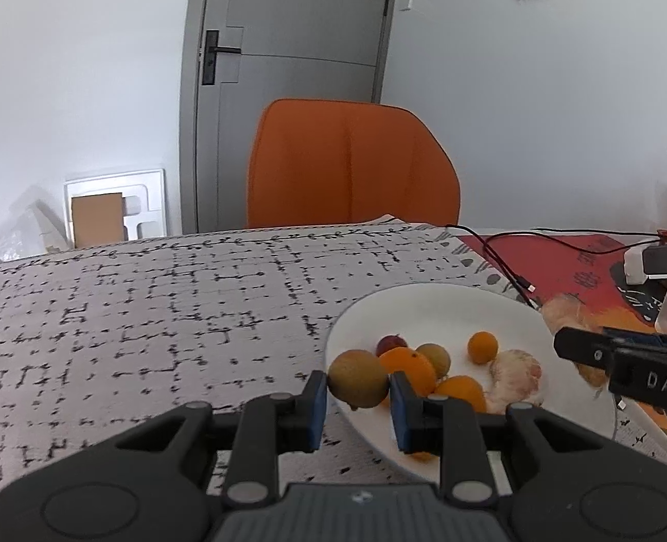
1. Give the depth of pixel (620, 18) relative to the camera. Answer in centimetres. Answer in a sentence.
In camera coordinates, pixel (620, 18) has a depth of 54.1 centimetres.
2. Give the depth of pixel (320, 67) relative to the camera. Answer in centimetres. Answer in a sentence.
In camera coordinates, pixel (320, 67) has a depth of 149.1 centimetres.
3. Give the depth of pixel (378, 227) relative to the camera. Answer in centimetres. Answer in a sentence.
In camera coordinates, pixel (378, 227) has a depth of 51.9 centimetres.
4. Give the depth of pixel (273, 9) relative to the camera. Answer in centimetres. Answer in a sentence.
In camera coordinates, pixel (273, 9) has a depth of 129.7 centimetres.
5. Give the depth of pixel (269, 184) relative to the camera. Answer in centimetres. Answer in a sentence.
In camera coordinates, pixel (269, 184) has a depth of 63.8 centimetres.
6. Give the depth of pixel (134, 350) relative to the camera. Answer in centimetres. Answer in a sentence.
In camera coordinates, pixel (134, 350) has a depth of 25.9 centimetres.
